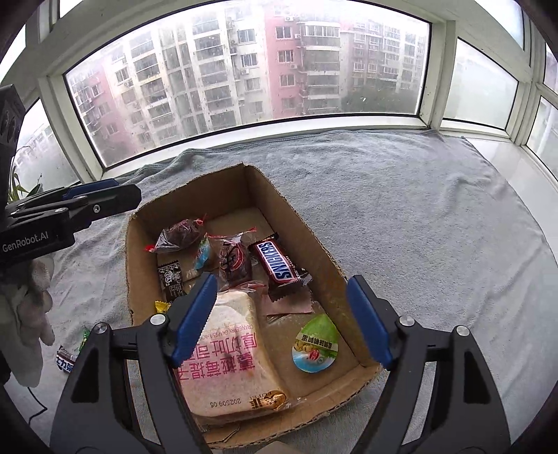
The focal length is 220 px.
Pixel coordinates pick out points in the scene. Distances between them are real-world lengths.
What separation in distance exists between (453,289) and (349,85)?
1.418 ft

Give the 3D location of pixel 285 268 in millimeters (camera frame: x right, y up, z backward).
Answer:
(5, -42, -190)

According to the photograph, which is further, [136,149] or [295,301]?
[136,149]

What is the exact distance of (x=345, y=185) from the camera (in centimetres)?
31.2

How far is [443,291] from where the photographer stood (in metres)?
0.185

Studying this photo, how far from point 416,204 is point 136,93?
54.6 centimetres

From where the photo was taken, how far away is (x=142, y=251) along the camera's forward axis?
21.3cm

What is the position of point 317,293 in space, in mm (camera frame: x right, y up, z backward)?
(36, -69, -195)

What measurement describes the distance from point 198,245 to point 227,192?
3.06 inches

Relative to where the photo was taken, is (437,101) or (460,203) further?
(437,101)

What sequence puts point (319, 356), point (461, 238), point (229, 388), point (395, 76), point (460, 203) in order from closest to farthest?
point (229, 388), point (319, 356), point (461, 238), point (460, 203), point (395, 76)

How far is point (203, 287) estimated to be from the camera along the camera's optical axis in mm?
94

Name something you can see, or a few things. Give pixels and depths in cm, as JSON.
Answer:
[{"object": "grey towel", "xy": [419, 210], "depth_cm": 26.7}, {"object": "black sachet", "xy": [171, 279], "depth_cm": 21.0}, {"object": "green-lidded jelly cup", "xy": [316, 344], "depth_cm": 15.0}, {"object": "open cardboard box", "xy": [296, 234], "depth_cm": 20.4}, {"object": "wrapped bread slice", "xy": [230, 353], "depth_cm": 13.3}]

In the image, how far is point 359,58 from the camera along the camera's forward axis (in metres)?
0.338

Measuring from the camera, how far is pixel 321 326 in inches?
6.43

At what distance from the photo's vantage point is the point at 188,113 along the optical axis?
1.224 feet

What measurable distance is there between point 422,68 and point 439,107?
11.1cm

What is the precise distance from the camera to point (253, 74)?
0.345 meters
